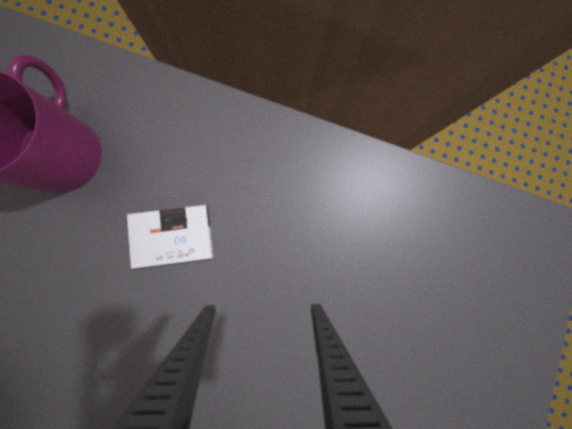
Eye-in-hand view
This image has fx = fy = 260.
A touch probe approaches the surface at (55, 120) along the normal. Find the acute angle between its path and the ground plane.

About 1 degree.

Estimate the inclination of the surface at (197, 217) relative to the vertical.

About 90 degrees.

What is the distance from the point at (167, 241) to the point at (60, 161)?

About 0.123 meters.

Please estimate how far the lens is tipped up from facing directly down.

About 6 degrees.

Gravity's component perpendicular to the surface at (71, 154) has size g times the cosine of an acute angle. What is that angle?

About 89 degrees.

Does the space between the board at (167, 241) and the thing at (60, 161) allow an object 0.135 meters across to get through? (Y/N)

N.

